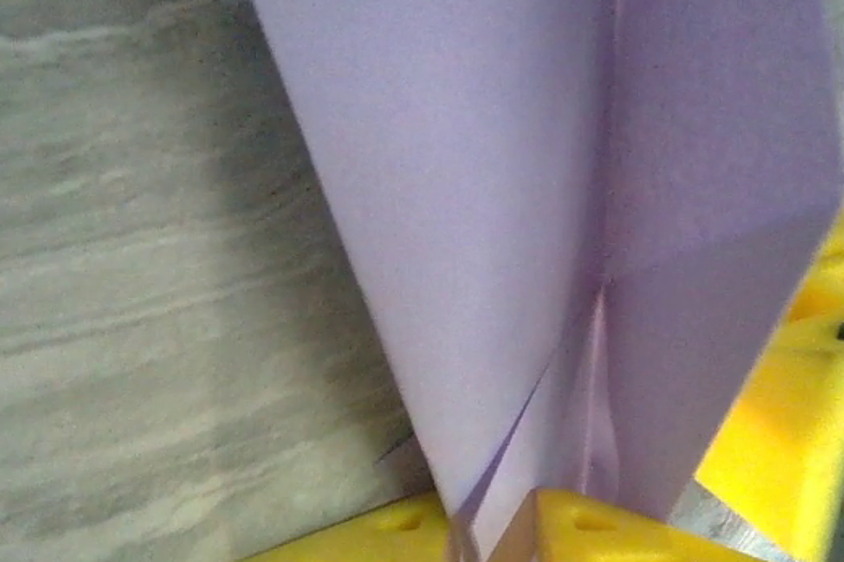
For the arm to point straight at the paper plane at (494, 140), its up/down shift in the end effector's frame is 5.4 cm up.
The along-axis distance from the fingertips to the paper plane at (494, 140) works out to 0.8 cm.
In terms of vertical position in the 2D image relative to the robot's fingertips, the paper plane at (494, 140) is further up.
